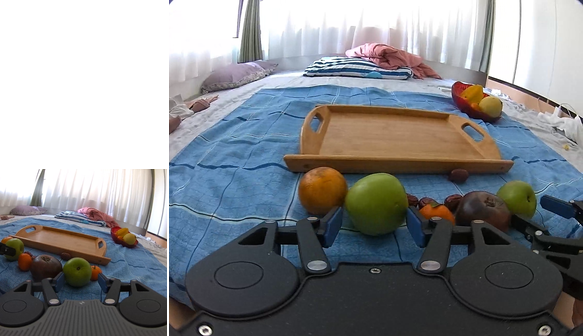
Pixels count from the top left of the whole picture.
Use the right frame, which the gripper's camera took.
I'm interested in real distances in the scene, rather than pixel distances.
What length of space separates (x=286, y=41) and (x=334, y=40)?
0.449 meters

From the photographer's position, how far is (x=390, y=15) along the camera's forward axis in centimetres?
136.1

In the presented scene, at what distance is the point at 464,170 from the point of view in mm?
264

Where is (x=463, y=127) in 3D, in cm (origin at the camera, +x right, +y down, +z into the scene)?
(21.5, -8.5, 43.2)

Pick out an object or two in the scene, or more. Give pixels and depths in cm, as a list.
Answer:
- large green apple [376, 203]: 14.9 cm
- small orange persimmon [436, 210]: 16.9 cm
- empty wooden tray [397, 137]: 36.5 cm

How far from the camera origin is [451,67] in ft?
5.407

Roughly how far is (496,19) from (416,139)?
1.890 metres

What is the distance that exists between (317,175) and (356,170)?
0.081 meters

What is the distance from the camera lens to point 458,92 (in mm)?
638

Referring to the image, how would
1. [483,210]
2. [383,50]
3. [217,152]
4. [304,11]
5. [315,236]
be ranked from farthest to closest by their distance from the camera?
1. [304,11]
2. [383,50]
3. [217,152]
4. [483,210]
5. [315,236]

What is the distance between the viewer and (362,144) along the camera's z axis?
32.9cm

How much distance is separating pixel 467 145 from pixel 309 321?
0.401m

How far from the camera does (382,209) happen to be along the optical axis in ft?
0.488

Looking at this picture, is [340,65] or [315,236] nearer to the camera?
[315,236]

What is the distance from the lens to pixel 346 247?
0.160 metres

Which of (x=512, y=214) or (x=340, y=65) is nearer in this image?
(x=512, y=214)

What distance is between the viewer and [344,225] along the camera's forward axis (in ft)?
0.596

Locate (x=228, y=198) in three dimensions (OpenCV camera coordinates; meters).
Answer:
(-0.186, 0.045, 0.190)
